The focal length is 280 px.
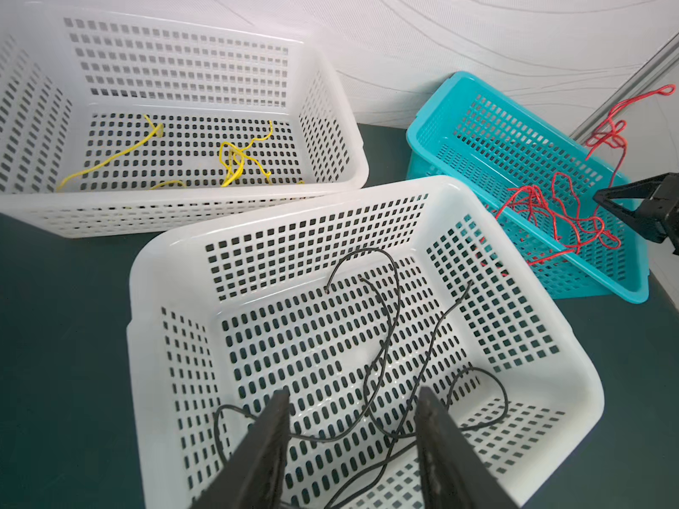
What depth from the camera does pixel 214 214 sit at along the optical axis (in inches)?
11.92

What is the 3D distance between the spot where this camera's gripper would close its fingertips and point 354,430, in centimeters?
21.8

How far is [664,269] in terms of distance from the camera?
54.8cm

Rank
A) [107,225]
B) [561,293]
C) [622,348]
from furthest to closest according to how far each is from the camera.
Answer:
[622,348], [561,293], [107,225]

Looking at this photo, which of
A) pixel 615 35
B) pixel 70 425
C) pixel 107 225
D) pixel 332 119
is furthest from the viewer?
pixel 615 35

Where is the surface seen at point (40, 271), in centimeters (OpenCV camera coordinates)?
(-28.5, 1.5, 28.6)

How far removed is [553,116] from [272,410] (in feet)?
2.631

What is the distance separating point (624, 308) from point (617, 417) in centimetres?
18.8

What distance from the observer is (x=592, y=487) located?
1.033 feet

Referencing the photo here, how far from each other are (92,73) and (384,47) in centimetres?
38.6

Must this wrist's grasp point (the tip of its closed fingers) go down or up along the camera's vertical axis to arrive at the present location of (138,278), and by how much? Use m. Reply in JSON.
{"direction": "up", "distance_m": 0.032}

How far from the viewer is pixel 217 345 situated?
11.31 inches

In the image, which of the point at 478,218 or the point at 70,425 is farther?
the point at 478,218

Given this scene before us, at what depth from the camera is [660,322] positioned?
1.515 ft

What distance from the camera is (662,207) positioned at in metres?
0.295

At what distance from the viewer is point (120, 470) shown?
23.6 cm

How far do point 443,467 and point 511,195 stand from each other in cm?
56.1

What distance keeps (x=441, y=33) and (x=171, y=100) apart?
0.407m

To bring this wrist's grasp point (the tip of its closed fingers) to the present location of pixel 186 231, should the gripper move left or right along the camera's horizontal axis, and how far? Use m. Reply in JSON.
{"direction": "left", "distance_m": 0.124}

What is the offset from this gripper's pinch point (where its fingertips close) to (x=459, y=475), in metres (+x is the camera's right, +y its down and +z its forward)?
(0.022, -0.003, -0.034)

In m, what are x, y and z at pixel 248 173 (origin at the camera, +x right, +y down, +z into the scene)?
(-0.122, -0.103, 0.390)

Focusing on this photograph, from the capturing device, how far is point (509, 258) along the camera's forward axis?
0.301m

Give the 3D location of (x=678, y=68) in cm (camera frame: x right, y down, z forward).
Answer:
(65.8, -33.7, 51.2)

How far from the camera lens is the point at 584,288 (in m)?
0.358

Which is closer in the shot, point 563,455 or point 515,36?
point 563,455

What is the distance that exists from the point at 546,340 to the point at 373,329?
17.8cm

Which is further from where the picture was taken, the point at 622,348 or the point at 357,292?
the point at 622,348
